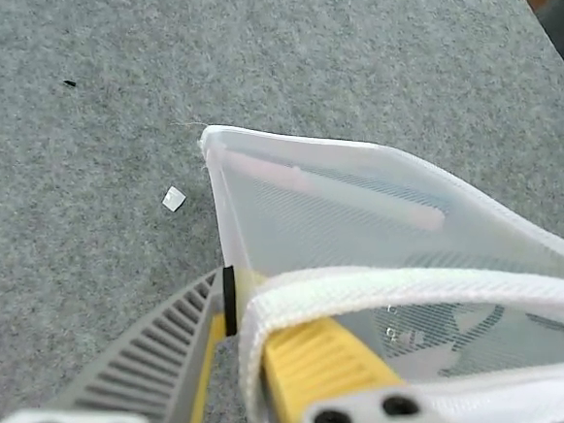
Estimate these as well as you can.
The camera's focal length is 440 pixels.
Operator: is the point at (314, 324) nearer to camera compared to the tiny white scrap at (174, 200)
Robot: Yes
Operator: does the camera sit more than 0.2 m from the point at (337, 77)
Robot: Yes
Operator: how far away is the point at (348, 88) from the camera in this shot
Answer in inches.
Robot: About 14.5 in.
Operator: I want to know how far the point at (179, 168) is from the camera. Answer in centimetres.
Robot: Close to 31.4 cm.
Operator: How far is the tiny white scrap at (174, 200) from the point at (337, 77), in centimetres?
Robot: roughly 17.1 cm
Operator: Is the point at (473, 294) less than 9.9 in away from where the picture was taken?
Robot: Yes
